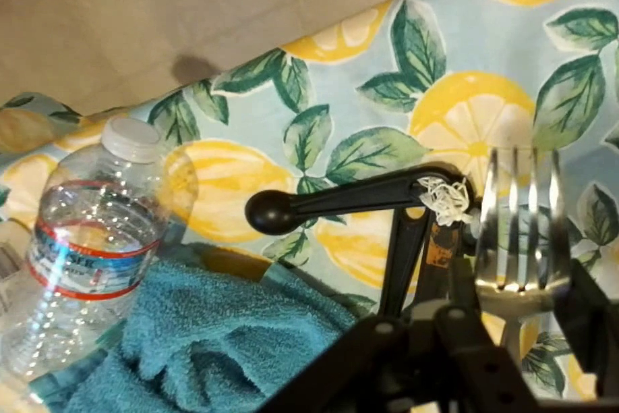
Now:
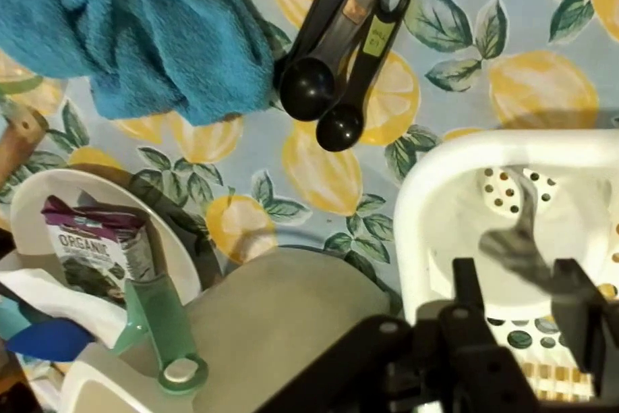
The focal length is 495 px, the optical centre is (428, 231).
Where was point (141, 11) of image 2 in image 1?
[222, 351]
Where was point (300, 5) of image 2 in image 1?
[374, 266]
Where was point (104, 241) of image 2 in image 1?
out of view
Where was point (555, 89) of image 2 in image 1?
out of view
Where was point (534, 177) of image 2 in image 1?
out of view
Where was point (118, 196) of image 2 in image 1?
out of view
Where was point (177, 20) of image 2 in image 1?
[260, 343]
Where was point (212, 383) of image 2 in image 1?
out of view
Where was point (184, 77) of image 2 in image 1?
hidden
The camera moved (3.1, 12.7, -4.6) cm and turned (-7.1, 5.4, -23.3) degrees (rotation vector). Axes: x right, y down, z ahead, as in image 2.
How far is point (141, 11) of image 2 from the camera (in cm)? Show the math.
In image 1: (222, 351)
Lens distortion: small
Corrected for the turn = (222, 351) rotated by (7.1, -5.4, 23.3) degrees = (149, 190)
Parallax in y = 190 - 11 = 179 px
Pixels from centre = 190 - 231 = -41 px
Depth = (focal length * move down - pixels from centre * move ahead) / parallax = (495 * 12.7 - (-41) * (-4.6)) / 179 = (6286.5 - 188.6) / 179 = 6097.9 / 179 = 34.1 cm
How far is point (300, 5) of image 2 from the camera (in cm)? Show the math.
In image 1: (374, 266)
Lens distortion: small
Corrected for the turn = (374, 266) rotated by (7.1, -5.4, 23.3) degrees = (330, 172)
Parallax in y = 172 - 5 = 167 px
Pixels from centre = 172 - 231 = -59 px
Depth = (focal length * move down - pixels from centre * move ahead) / parallax = (495 * 12.7 - (-59) * (-4.6)) / 167 = (6286.5 - 271.4) / 167 = 6015.1 / 167 = 36.0 cm
